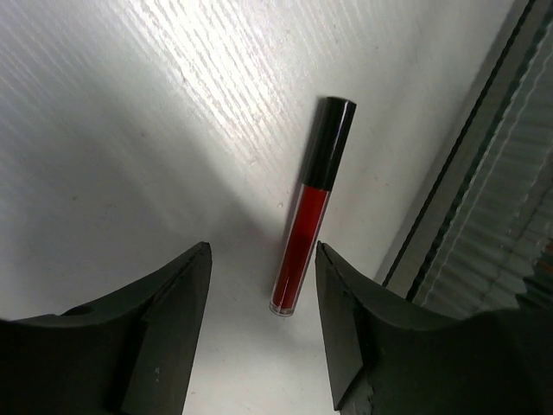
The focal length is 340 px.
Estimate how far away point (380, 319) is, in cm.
6.6
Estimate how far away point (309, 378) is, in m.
0.206
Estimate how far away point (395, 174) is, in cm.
17.3
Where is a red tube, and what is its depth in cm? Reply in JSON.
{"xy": [314, 199], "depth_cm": 14.8}
